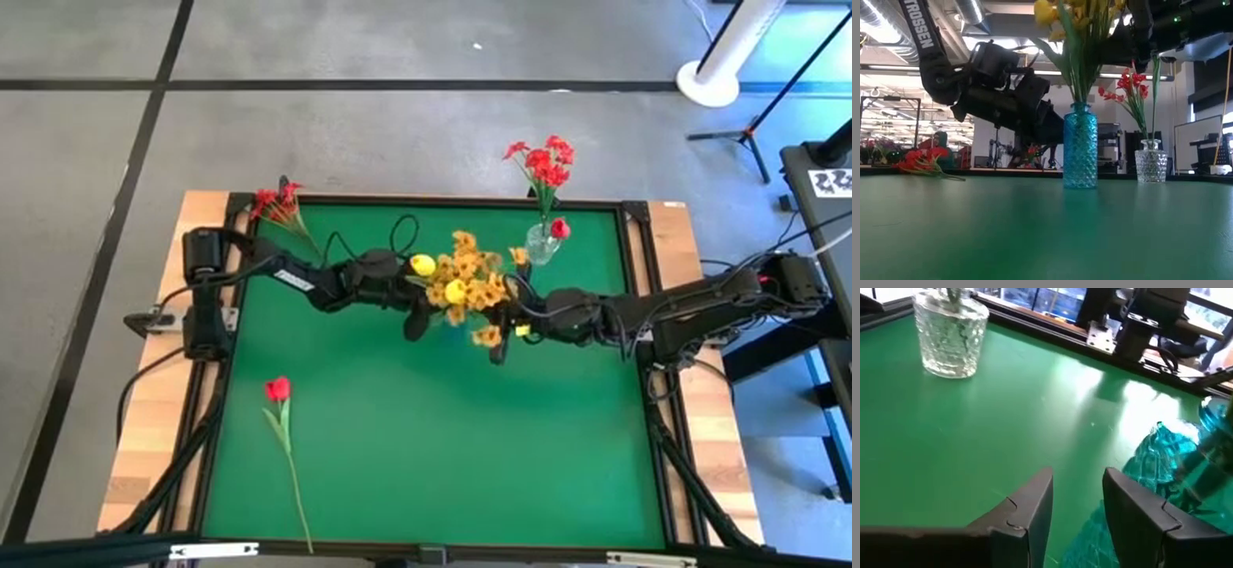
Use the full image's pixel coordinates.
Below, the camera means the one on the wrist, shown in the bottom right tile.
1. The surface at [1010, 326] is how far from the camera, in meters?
Close to 0.49m.
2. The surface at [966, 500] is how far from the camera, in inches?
I'd say 7in.
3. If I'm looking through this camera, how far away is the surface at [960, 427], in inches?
Approximately 10in.
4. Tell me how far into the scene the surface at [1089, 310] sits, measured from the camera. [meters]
About 0.70m.
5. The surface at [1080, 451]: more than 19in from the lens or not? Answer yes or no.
No.
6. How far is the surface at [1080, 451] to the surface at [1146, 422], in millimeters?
Close to 136mm.
